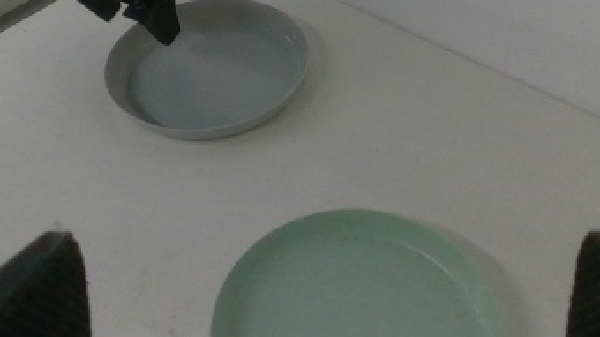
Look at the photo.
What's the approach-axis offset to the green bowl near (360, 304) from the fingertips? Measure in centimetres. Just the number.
35.1
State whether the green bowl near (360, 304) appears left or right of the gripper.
right
